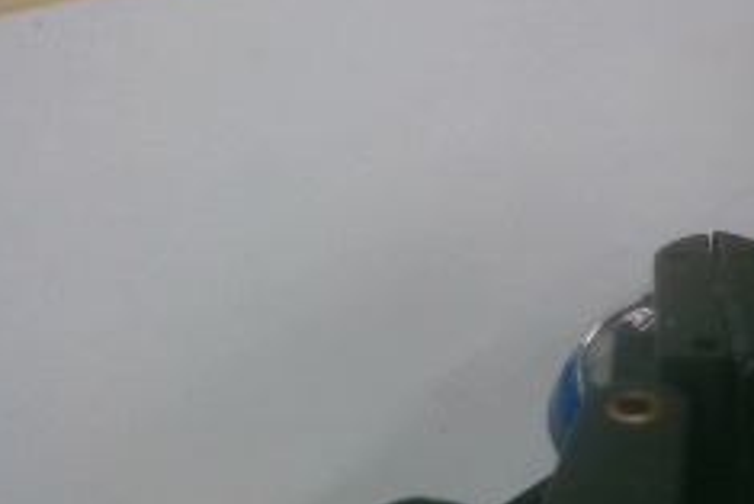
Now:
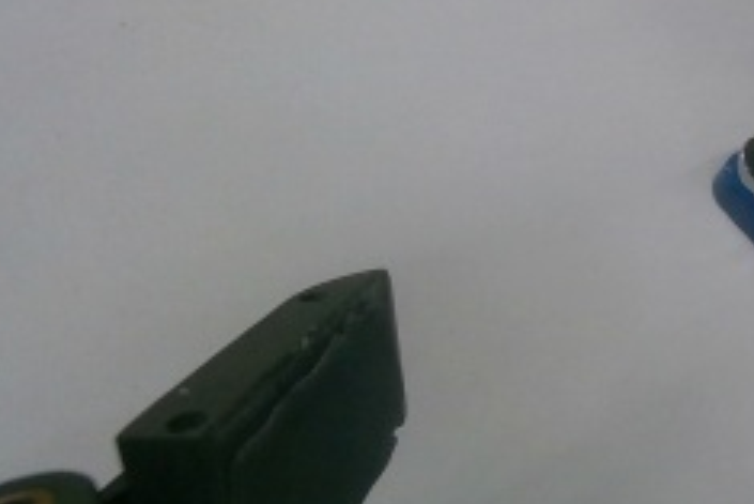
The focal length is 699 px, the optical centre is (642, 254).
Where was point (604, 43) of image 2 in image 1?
[393, 143]
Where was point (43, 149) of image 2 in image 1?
out of view
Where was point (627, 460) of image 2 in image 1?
out of view
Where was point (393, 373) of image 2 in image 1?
on the gripper
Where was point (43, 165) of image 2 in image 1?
out of view
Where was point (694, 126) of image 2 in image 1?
[529, 278]
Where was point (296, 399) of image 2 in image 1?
on the gripper
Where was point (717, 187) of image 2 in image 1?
[553, 418]
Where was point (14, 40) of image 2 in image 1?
out of view
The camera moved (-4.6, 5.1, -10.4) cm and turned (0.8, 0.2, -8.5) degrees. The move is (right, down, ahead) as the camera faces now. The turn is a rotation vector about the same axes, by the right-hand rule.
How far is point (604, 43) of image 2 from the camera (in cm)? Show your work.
In image 1: (393, 143)
Lens distortion: small
With the camera's turn undone = (393, 143) rotated by (-0.8, -0.2, 8.5) degrees = (409, 117)
Parallax in x = 409 - 604 = -195 px
Pixels from centre = 409 - 642 = -233 px
Depth = (focal length * move right - pixels from centre * move ahead) / parallax = (699 * (-4.6) - (-233) * (-10.4)) / (-195) = (-3215.4 - 2423.2) / (-195) = -5638.6 / (-195) = 28.9 cm
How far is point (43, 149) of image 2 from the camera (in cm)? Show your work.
In image 1: out of view, so can't triangulate
Depth by eye: about 19.9 cm
